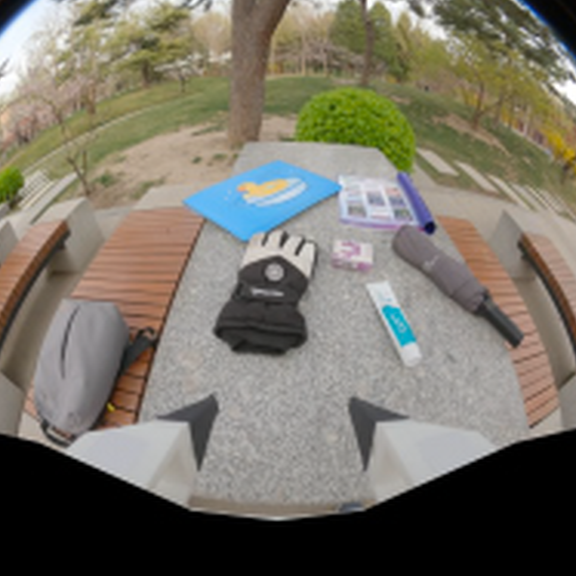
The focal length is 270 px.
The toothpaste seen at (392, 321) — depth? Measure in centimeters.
38.2 centimeters

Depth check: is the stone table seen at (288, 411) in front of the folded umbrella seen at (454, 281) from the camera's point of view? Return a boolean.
true

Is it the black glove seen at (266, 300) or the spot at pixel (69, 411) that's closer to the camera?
the black glove seen at (266, 300)

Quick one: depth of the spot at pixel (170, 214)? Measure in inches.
50.2 inches

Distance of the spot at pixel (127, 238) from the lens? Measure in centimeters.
113.1 centimeters

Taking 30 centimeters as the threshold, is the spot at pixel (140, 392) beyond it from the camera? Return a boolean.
true

